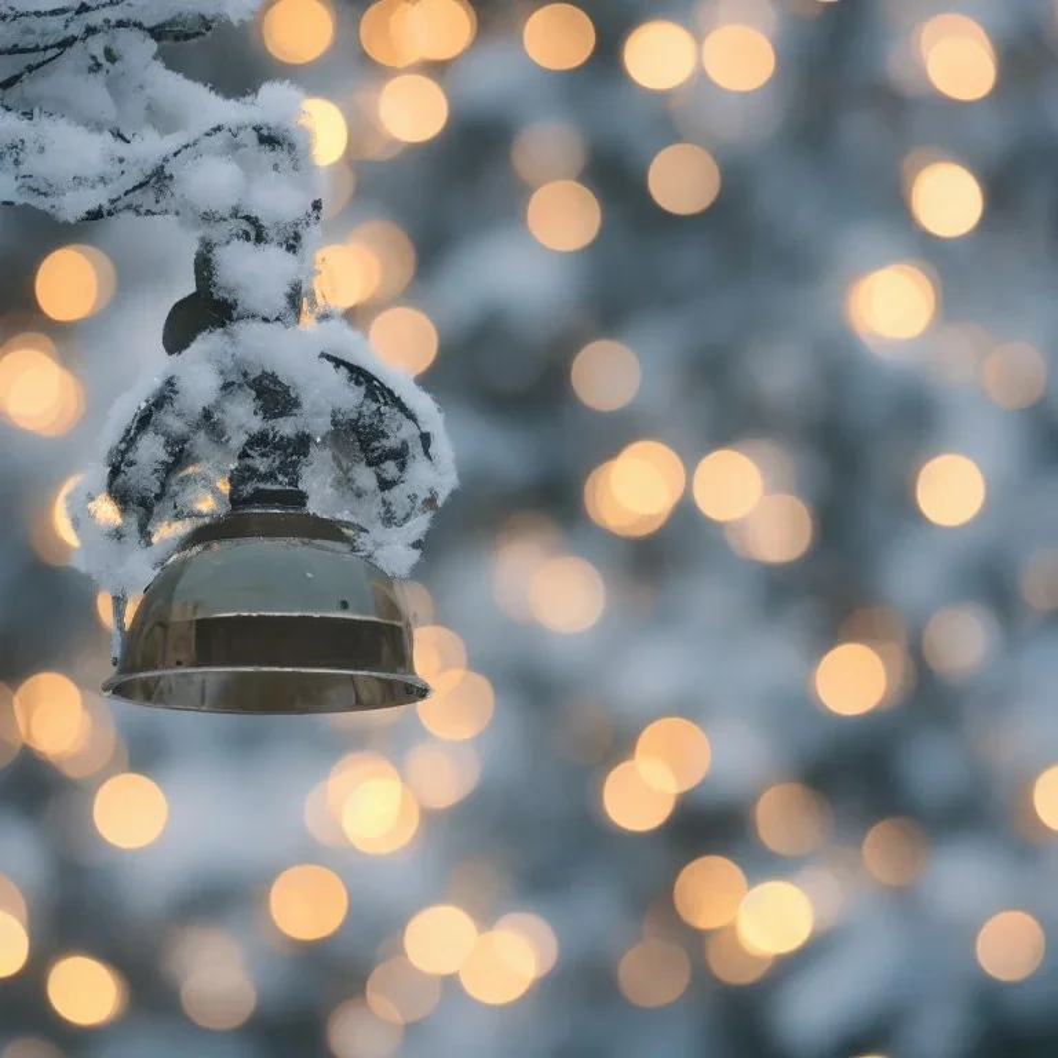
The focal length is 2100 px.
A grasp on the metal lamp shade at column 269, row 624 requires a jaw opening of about 3.1 inches.
